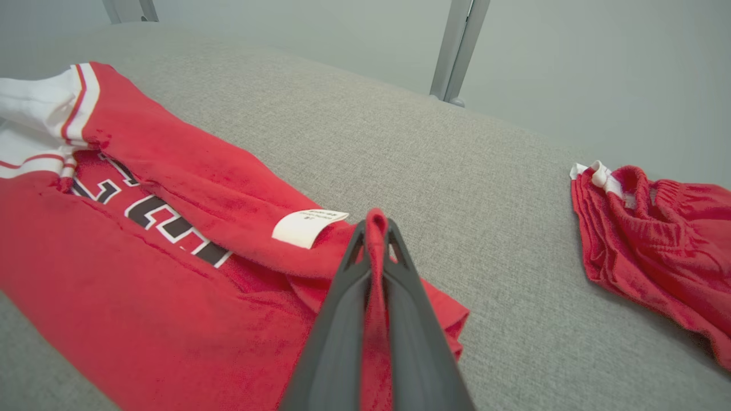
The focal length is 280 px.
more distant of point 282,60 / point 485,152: point 282,60
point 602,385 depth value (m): 0.14
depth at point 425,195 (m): 0.22
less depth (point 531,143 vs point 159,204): point 159,204
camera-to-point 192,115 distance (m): 0.27
